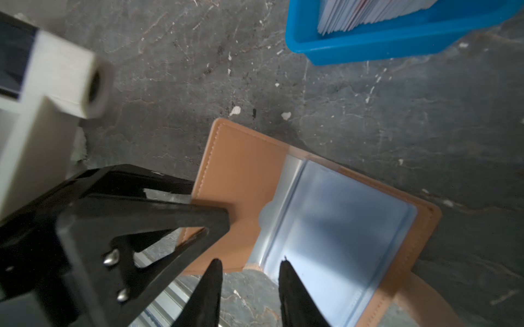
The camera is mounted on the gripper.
**To line the hand up with the tan leather card holder at (243,169), how far left or right, and how far up or down? [cm] Reply in plain English.**
In the plane normal to the approach direction, the tool must move to align with the tan leather card holder at (243,169) by 0.7 centimetres to the left and 2.7 centimetres up.

**What's the approach-axis offset to the tan leather card holder at (243,169) from the fingertips? [cm] Reply in plain English.**
Along the tool axis, the tan leather card holder at (243,169) sits beyond the tool tip by 5.0 centimetres.

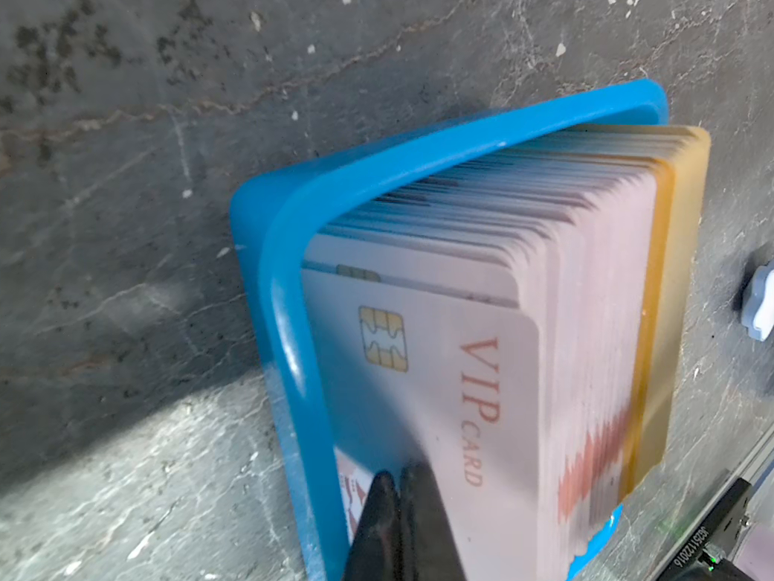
**To line the hand up with the frontmost credit card at (463,383), how far left or right, and how far up or down? [cm] Reply in plain English.**
In the plane normal to the approach direction, the tool must move to align with the frontmost credit card at (463,383) by 0.9 centimetres to the right and 3.3 centimetres up.

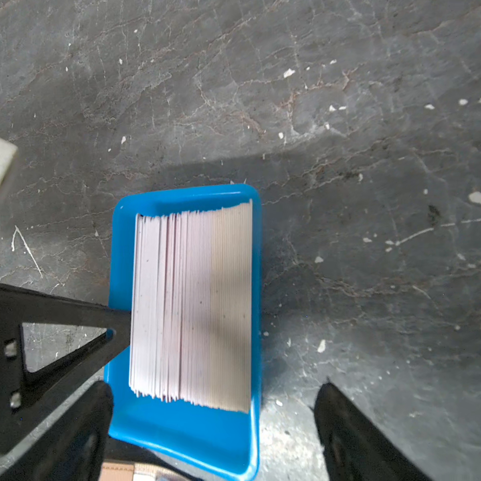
**To line the hand up with the cards at (192,307), how far left or right, and how far up or down? [cm] Reply in plain English.**
In the plane normal to the approach direction, the tool must move to align with the cards at (192,307) by 1.3 centimetres to the left and 0.4 centimetres up.

